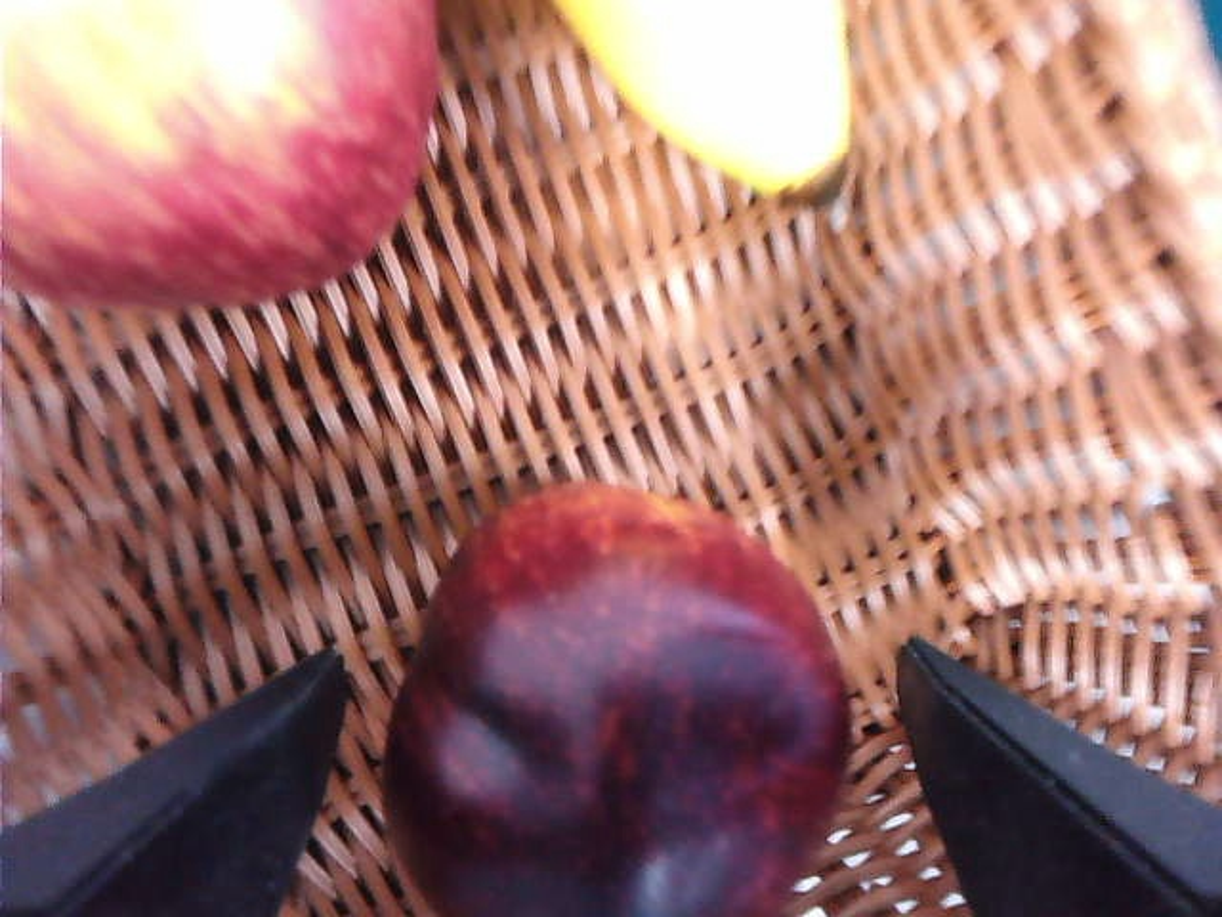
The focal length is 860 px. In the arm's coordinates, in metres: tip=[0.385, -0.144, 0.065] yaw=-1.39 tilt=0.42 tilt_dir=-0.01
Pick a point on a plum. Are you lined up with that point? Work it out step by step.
Plum: at (621, 709)
Where the gripper would land: (632, 668)
Gap right in the picture ≈ -0.005 m
Gap up in the picture ≈ 0.002 m
Picture right, in the arm's axes = (cos(yaw), sin(yaw)) = (cos(-1.39), sin(-1.39)) = (0.180, -0.984)
Picture up, in the arm's axes = (-sin(yaw), cos(yaw)) = (0.984, 0.180)
Move = gap right * picture right + gap up * picture up = -0.005 * (0.180, -0.984) + 0.002 * (0.984, 0.180) = (0.001, 0.005) m
New position = tip + move = (0.385, -0.144) + (0.001, 0.005) = (0.386, -0.139) m
Length of the move = sqrt(0.001^2 + 0.005^2) = 0.005 m
Lined up (within 0.02 m)? 0.005 < 0.02, so yes
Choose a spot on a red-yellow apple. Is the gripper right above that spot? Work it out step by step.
Red-yellow apple: at (193, 134)
Where the gripper would land: (632, 668)
Gap right in the picture ≈ -0.047 m
Gap up in the picture ≈ 0.060 m
Picture right, in the arm's axes = (cos(yaw), sin(yaw)) = (cos(-1.39), sin(-1.39)) = (0.180, -0.984)
Picture up, in the arm's axes = (-sin(yaw), cos(yaw)) = (0.984, 0.180)
Move = gap right * picture right + gap up * picture up = -0.047 * (0.180, -0.984) + 0.060 * (0.984, 0.180) = (0.051, 0.057) m
New position = tip + move = (0.385, -0.144) + (0.051, 0.057) = (0.436, -0.087) m
Length of the move = sqrt(0.051^2 + 0.057^2) = 0.076 m
Lined up (within 0.02 m)? 0.076 >= 0.02, so no
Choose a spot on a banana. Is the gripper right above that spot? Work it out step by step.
Banana: at (736, 79)
Where the gripper would land: (632, 668)
Gap right in the picture ≈ 0.014 m
Gap up in the picture ≈ 0.083 m
Picture right, in the arm's axes = (cos(yaw), sin(yaw)) = (cos(-1.39), sin(-1.39)) = (0.180, -0.984)
Picture up, in the arm's axes = (-sin(yaw), cos(yaw)) = (0.984, 0.180)
Move = gap right * picture right + gap up * picture up = 0.014 * (0.180, -0.984) + 0.083 * (0.984, 0.180) = (0.084, 0.001) m
New position = tip + move = (0.385, -0.144) + (0.084, 0.001) = (0.469, -0.143) m
Length of the move = sqrt(0.084^2 + 0.001^2) = 0.084 m
Lined up (within 0.02 m)? 0.084 >= 0.02, so no
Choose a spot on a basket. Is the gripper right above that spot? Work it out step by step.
Basket: at (669, 344)
Where the gripper would land: (632, 668)
Gap right in the picture ≈ 0.009 m
Gap up in the picture ≈ 0.052 m
Picture right, in the arm's axes = (cos(yaw), sin(yaw)) = (cos(-1.39), sin(-1.39)) = (0.180, -0.984)
Picture up, in the arm's axes = (-sin(yaw), cos(yaw)) = (0.984, 0.180)
Move = gap right * picture right + gap up * picture up = 0.009 * (0.180, -0.984) + 0.052 * (0.984, 0.180) = (0.053, 0.001) m
New position = tip + move = (0.385, -0.144) + (0.053, 0.001) = (0.438, -0.143) m
Length of the move = sqrt(0.053^2 + 0.001^2) = 0.053 m
Lined up (within 0.02 m)? 0.053 >= 0.02, so no
